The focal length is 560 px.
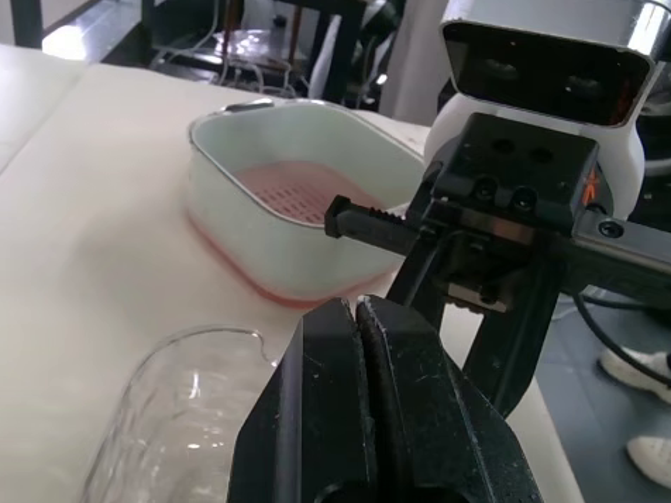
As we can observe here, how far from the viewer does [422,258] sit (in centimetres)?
14.5

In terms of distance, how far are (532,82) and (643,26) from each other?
31 mm

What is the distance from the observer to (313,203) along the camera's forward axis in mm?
433

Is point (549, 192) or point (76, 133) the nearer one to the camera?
point (549, 192)

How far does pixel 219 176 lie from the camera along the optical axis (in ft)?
1.11

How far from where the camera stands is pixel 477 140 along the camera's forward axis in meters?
0.15

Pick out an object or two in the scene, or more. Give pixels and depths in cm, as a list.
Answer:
- pink colander (298, 192): 44.0 cm
- white basin (222, 174): 33.5 cm

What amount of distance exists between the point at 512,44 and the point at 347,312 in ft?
0.24

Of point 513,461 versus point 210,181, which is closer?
point 513,461

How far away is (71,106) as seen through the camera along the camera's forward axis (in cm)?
51.1

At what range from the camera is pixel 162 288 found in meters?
0.35

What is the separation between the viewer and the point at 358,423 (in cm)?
6.1

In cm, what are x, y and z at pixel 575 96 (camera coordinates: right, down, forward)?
(5.7, -3.7, 13.5)

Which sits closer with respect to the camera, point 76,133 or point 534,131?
point 534,131

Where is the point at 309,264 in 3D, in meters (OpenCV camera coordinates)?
(-0.016, 0.008, 0.334)

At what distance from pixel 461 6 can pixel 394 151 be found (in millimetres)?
310

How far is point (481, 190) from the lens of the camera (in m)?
0.15

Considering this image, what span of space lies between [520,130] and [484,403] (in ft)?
0.34
